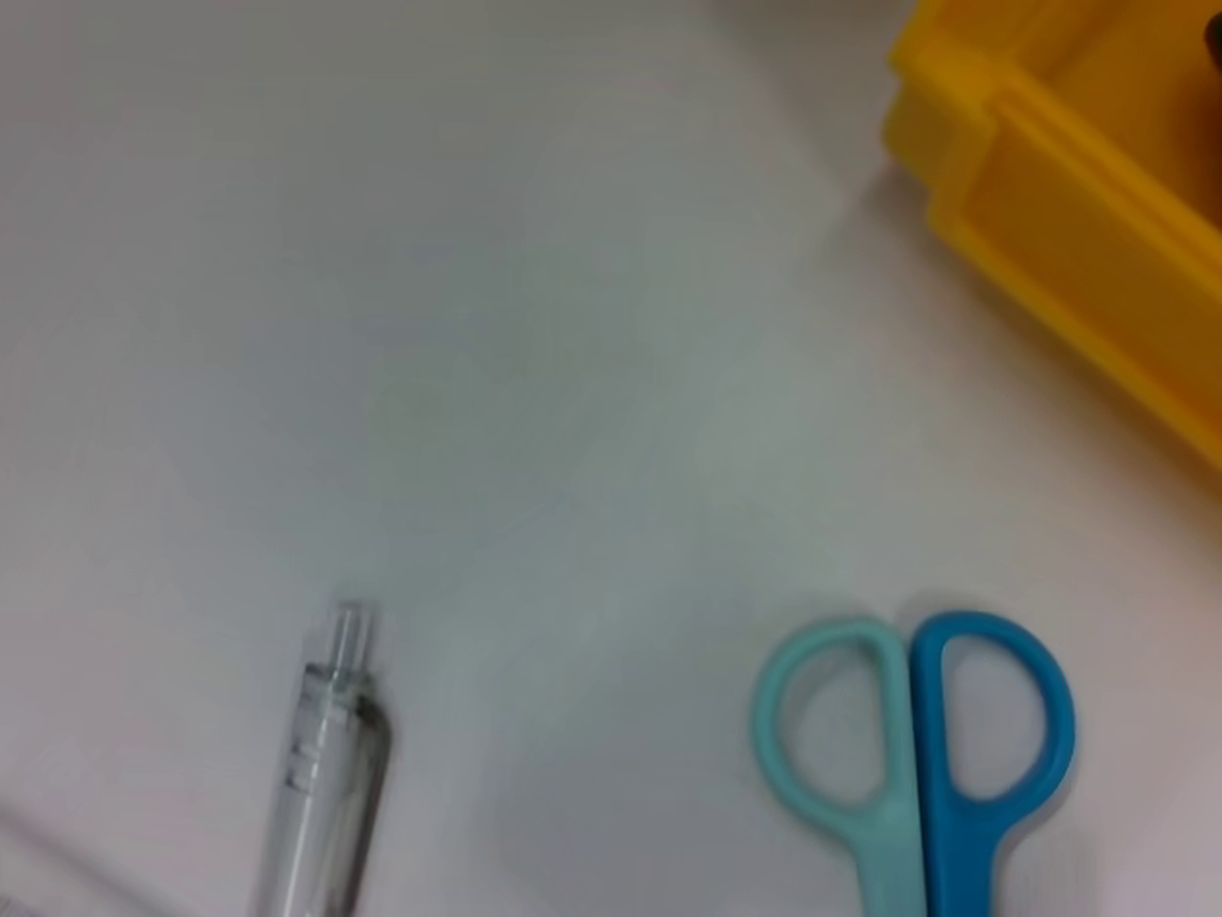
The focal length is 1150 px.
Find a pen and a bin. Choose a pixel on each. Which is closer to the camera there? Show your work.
Pen: pixel (331, 767), depth ~ 18.6 cm
Bin: pixel (1072, 211), depth ~ 15.5 cm
Compare the depths: 15.5 < 18.6
Answer: bin
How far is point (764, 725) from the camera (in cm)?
19.0
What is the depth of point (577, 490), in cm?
20.0
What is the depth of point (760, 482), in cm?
20.0
